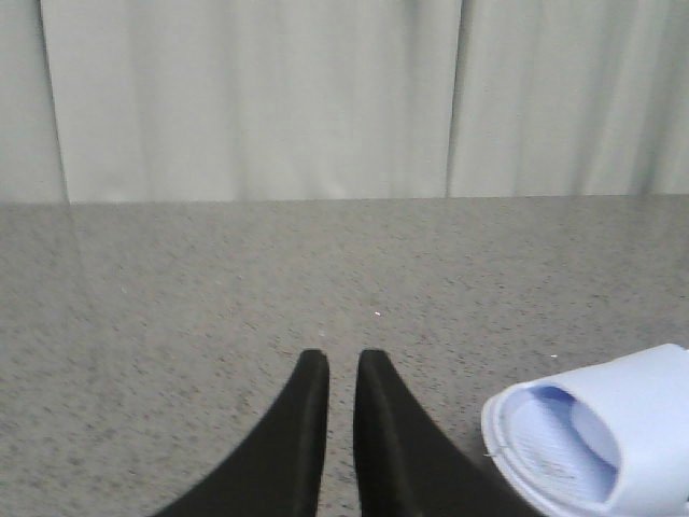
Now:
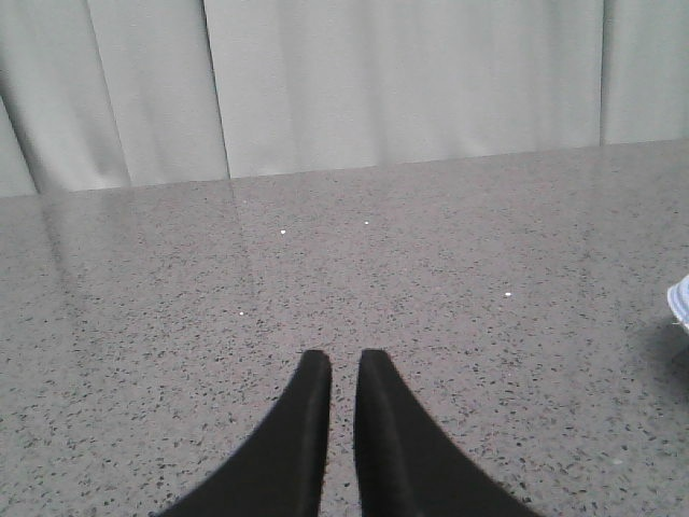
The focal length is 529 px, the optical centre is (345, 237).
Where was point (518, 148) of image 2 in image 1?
[374, 192]
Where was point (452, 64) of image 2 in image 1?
[317, 106]
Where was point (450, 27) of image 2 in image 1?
[316, 70]
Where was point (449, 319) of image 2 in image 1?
hidden
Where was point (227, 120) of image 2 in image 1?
[66, 138]
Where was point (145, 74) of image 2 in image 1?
out of view
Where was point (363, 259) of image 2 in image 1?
[209, 328]
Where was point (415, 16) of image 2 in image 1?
[281, 54]
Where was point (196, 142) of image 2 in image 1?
[26, 159]
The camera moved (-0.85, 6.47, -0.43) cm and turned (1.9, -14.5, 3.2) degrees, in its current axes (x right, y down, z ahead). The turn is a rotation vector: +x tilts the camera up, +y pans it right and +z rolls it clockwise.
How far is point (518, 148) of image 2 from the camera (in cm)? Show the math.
In image 1: (374, 192)
Lens distortion: small
Without the rotation = (374, 192) rotated by (-1.9, 14.5, -3.2) degrees = (511, 203)
Shift in y = 203 - 148 = 55 px
Pixels from centre = 203 - 237 = -34 px
Depth = (focal length * move down - pixels from centre * move ahead) / shift = (529 * 6.47 - (-34) * (-0.43)) / 55 = (3422.63 - 14.62) / 55 = 3408.01 / 55 = 62.0 cm
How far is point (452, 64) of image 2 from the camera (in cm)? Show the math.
In image 1: (317, 106)
Lens distortion: small
Without the rotation = (317, 106) rotated by (-1.9, 14.5, -3.2) degrees = (445, 120)
Shift in y = 120 - 64 = 56 px
Pixels from centre = 120 - 237 = -117 px
Depth = (focal length * move down - pixels from centre * move ahead) / shift = (529 * 6.47 - (-117) * (-0.43)) / 56 = (3422.63 - 50.31) / 56 = 3372.32 / 56 = 60.2 cm
